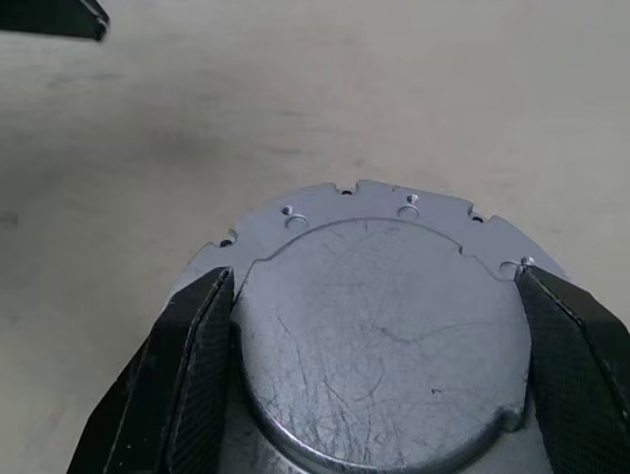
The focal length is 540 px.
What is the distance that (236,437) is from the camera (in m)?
0.09

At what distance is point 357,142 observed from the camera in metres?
0.17

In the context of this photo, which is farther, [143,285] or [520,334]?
[143,285]

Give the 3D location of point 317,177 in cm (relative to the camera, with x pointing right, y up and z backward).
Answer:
(0.1, 1.8, -16.2)

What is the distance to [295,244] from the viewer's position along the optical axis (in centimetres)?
10.9

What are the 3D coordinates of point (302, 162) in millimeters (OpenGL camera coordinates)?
(-4, 23, -166)

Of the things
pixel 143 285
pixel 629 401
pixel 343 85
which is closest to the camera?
pixel 629 401

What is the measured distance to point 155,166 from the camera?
0.16 metres

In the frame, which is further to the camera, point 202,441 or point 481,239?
point 481,239

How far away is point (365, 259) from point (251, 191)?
0.06m

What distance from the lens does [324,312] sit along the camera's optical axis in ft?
0.32

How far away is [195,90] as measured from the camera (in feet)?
0.61

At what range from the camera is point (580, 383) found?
0.254ft

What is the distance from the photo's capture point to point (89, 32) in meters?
0.12

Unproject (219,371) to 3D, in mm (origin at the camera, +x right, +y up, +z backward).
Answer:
(-16, -22, -89)

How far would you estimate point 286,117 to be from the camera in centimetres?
18.0

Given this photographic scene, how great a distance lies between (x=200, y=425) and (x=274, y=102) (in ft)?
0.43

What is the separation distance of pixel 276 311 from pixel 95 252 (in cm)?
6.5

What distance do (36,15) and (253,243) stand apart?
2.71 inches

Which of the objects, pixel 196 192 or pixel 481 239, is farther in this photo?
pixel 196 192

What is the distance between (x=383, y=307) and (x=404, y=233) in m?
0.02

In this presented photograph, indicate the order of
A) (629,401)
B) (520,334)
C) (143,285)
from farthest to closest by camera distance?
1. (143,285)
2. (520,334)
3. (629,401)
